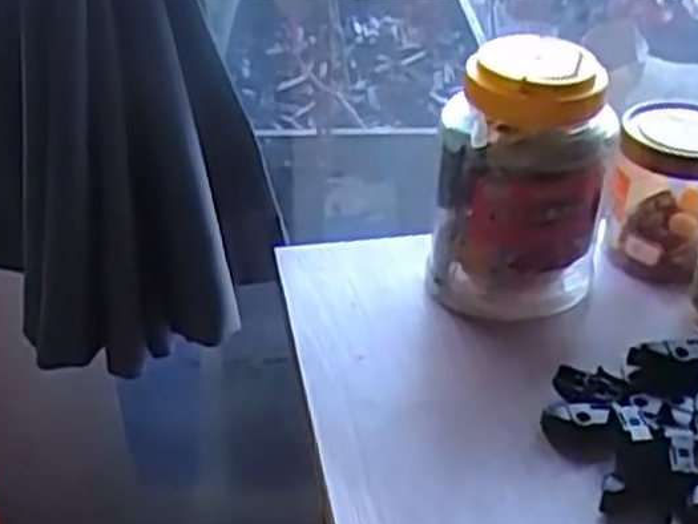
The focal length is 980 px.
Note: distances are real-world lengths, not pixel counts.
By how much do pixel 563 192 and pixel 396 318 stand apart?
14.3cm

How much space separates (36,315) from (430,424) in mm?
383

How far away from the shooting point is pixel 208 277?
717 millimetres

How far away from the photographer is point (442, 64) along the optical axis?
149.3 cm

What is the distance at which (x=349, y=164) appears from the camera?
1225 mm

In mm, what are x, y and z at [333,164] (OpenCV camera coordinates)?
(-20, -121, 1215)

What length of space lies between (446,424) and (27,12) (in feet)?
1.11

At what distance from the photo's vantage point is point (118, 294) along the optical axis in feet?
2.48

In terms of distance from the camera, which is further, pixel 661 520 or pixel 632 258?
pixel 632 258

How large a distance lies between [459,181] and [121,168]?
226 mm

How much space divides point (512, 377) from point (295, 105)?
81.7 cm

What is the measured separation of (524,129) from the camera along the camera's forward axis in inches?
23.30

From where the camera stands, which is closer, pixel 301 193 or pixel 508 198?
pixel 508 198

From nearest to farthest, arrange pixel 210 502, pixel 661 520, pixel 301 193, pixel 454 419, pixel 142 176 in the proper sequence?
pixel 661 520
pixel 454 419
pixel 142 176
pixel 301 193
pixel 210 502

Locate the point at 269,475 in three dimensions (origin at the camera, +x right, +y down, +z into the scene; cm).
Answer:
(-11.3, 30.3, 139.7)

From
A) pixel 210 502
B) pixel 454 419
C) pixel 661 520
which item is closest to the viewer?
pixel 661 520

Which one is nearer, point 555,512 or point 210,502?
point 555,512

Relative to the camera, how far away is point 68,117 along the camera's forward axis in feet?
2.10

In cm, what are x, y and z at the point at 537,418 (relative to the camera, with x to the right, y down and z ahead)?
(11.2, 9.2, 57.6)

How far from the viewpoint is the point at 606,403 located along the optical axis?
557 mm

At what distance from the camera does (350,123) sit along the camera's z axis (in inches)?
49.92

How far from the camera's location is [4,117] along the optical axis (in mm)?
677

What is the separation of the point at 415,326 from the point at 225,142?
18.4 centimetres
